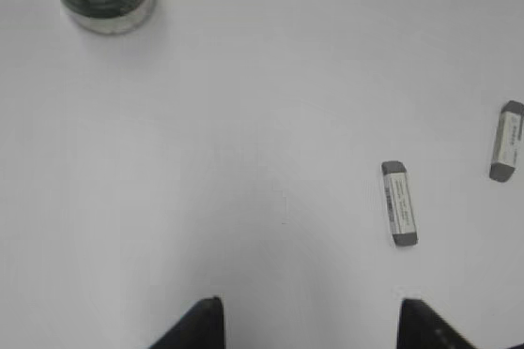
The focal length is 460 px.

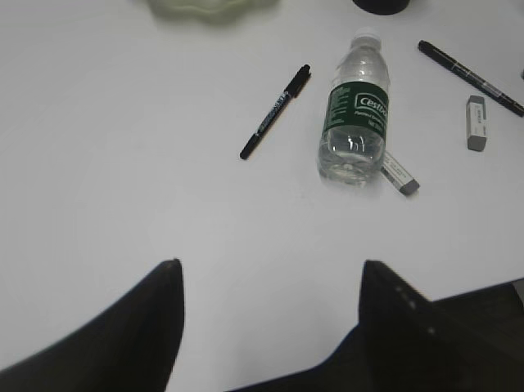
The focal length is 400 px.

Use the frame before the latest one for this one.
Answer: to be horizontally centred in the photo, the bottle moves right.
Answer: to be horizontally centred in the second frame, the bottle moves left.
